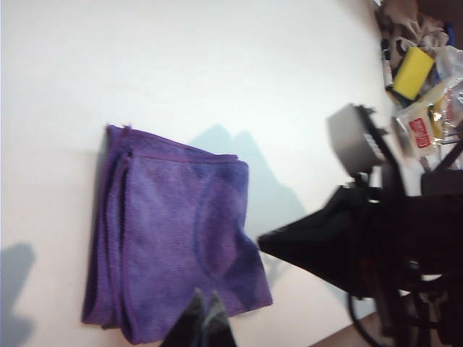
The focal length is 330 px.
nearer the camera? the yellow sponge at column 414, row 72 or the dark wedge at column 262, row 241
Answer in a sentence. In the comparison between the yellow sponge at column 414, row 72 and the dark wedge at column 262, row 241, the closer to the camera is the dark wedge.
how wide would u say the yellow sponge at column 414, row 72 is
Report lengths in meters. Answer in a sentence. The breadth of the yellow sponge at column 414, row 72 is about 0.073 m.
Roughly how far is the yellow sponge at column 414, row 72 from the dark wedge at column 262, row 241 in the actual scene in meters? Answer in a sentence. The straight-line distance between the yellow sponge at column 414, row 72 and the dark wedge at column 262, row 241 is 0.709 m.
